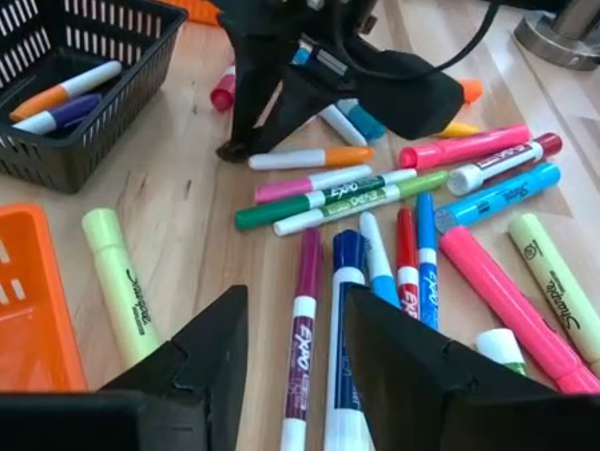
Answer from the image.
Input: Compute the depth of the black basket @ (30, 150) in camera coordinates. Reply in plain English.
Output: The range from the camera to the black basket @ (30, 150) is 8.0 in.
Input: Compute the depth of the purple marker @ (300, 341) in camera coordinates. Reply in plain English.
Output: The range from the camera to the purple marker @ (300, 341) is 8.0 in.
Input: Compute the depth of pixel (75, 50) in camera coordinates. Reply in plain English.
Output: The range from the camera to pixel (75, 50) is 12.2 in.
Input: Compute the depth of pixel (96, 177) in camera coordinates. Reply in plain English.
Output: The range from the camera to pixel (96, 177) is 9.7 in.
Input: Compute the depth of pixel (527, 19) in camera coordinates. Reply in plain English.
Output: The range from the camera to pixel (527, 19) is 20.0 in.
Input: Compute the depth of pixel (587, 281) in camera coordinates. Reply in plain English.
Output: The range from the camera to pixel (587, 281) is 11.3 in.
